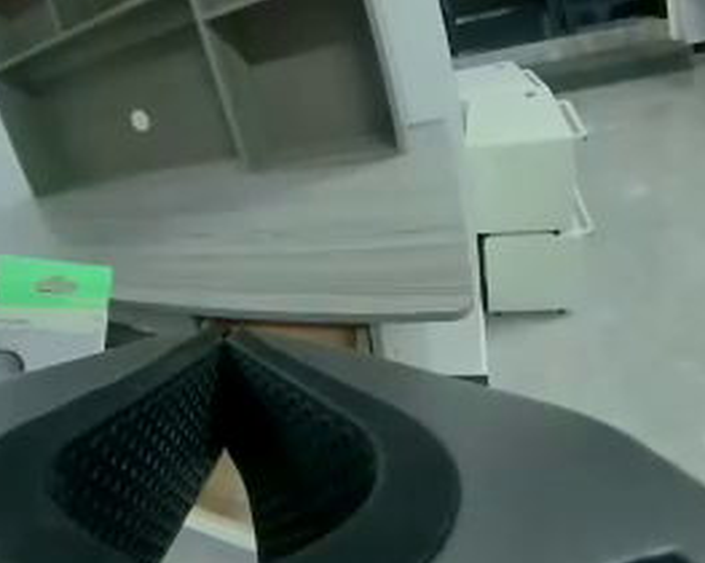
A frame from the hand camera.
Q: Say which is nearer to the lens: point column 207, row 419 or point column 499, row 382.
Options: point column 499, row 382 | point column 207, row 419
A: point column 207, row 419
Q: Say which is nearer to the lens: point column 438, row 143 or point column 526, row 36.
Options: point column 438, row 143 | point column 526, row 36
A: point column 438, row 143
Q: Say which is nearer to the lens: point column 191, row 320 or point column 188, row 387.
Options: point column 188, row 387 | point column 191, row 320
A: point column 188, row 387
